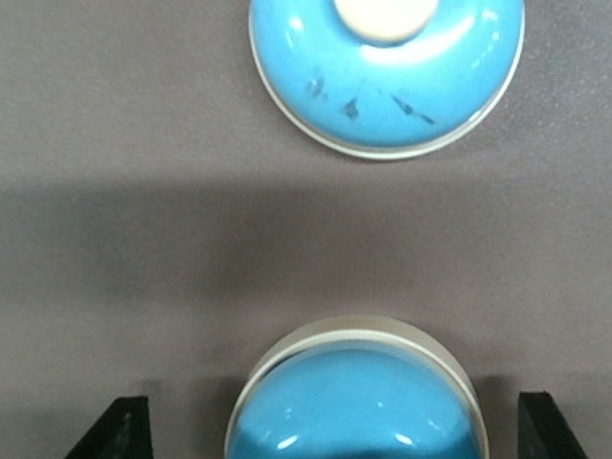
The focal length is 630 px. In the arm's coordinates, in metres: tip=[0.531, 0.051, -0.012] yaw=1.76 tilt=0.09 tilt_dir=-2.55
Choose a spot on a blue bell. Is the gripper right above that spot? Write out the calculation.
Blue bell: at (354, 453)
Where the gripper would land: (333, 406)
Error right in the image ≈ 0.008 m
Error up in the image ≈ 0.008 m (measured in the arm's xy plane; from this camera angle, the point appears below the landing spot)
Image right, in the arm's axes = (cos(yaw), sin(yaw)) = (cos(1.76), sin(1.76)) = (-0.188, 0.982)
Image up, in the arm's axes = (-sin(yaw), cos(yaw)) = (-0.982, -0.188)
Move = error right × image right + error up × image up = 0.008 × (-0.188, 0.982) + 0.008 × (-0.982, -0.188) = (-0.009, 0.006) m
Target = tip + move = (0.531, 0.051) + (-0.009, 0.006) = (0.522, 0.057) m
Distance to move = √((-0.009)² + 0.006²) = 0.011 m
Lined up (within 0.02 m)? 0.011 < 0.02, so yes
